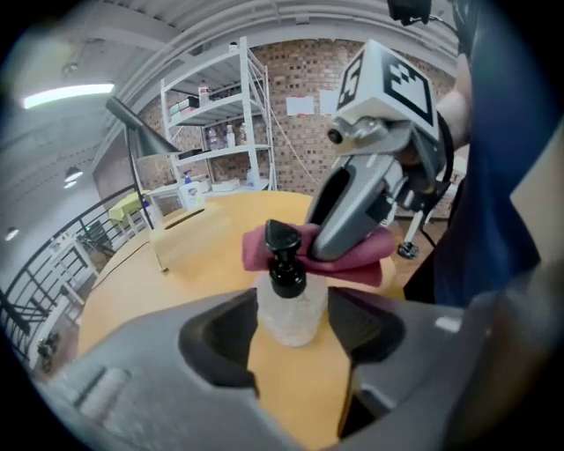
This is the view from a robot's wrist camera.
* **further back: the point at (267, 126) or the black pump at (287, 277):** the point at (267, 126)
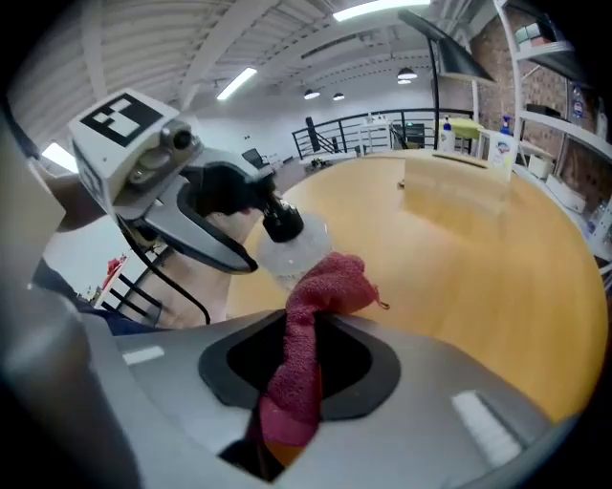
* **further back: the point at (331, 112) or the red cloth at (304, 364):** the point at (331, 112)
